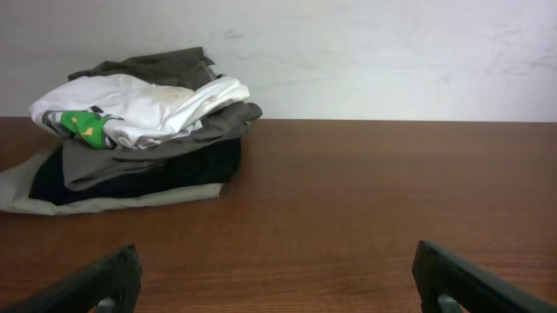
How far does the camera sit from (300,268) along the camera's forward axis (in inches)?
11.64

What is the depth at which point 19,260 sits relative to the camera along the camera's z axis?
289 millimetres

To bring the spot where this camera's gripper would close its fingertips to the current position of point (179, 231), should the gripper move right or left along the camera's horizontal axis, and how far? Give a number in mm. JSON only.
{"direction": "left", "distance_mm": 116}

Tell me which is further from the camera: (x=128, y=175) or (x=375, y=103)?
(x=375, y=103)

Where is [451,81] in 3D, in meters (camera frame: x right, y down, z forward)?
(0.379, -0.167, 0.615)

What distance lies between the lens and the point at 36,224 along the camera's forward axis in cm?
33.1

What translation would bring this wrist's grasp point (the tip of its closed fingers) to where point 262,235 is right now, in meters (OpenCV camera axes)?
(-0.018, 0.058, 0.238)

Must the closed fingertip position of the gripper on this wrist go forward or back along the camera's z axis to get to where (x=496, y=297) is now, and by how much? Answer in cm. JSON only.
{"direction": "back", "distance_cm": 3.5}

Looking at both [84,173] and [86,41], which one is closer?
[84,173]

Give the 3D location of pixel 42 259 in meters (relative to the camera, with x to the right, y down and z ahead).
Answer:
(-0.246, 0.107, 0.291)

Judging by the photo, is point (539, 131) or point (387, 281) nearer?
point (387, 281)

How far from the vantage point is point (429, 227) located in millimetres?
355

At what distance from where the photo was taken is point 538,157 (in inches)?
20.65

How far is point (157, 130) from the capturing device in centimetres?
32.2

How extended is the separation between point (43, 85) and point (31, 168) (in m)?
0.286

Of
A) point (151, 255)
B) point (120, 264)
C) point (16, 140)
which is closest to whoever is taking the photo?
point (120, 264)

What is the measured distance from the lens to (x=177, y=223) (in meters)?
0.343

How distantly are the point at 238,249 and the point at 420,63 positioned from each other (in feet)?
1.753

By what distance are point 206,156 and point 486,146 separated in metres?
0.540

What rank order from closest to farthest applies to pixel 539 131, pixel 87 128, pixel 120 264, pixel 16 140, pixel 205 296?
1. pixel 120 264
2. pixel 205 296
3. pixel 87 128
4. pixel 16 140
5. pixel 539 131

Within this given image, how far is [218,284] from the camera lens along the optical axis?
10.83 inches

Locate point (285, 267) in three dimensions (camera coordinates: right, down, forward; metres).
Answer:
(0.008, 0.116, 0.296)

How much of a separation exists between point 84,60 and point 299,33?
0.424m

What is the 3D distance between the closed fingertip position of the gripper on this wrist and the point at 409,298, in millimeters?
240

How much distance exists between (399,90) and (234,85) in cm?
40.0

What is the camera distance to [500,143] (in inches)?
22.56

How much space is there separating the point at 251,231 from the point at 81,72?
17.86 inches
